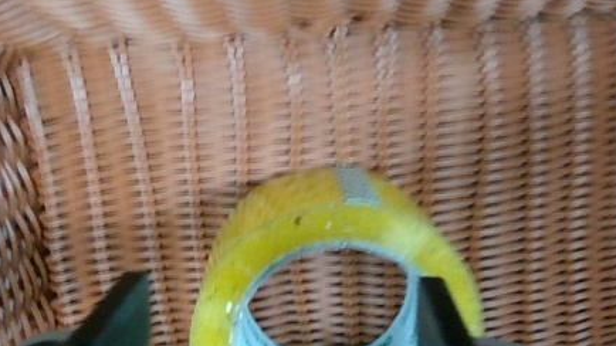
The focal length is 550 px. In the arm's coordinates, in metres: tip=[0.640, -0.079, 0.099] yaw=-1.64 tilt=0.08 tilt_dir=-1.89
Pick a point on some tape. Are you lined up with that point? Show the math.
Tape: pixel (286, 234)
Going straight down, the gripper lands at: (282, 262)
Offset right in the picture ≈ 0.001 m
Offset up in the picture ≈ 0.011 m
Picture right, in the arm's axes = (cos(yaw), sin(yaw)) = (cos(-1.64), sin(-1.64)) = (-0.069, -0.998)
Picture up, in the arm's axes = (-sin(yaw), cos(yaw)) = (0.998, -0.069)
Move = offset right × picture right + offset up × picture up = 0.001 × (-0.069, -0.998) + 0.011 × (0.998, -0.069) = (0.011, -0.002) m
New position = tip + move = (0.640, -0.079) + (0.011, -0.002) = (0.651, -0.081) m
Length of the move = √(0.011² + (-0.002)²) = 0.011 m
Lined up (within 0.02 m)? 0.011 < 0.02, so yes
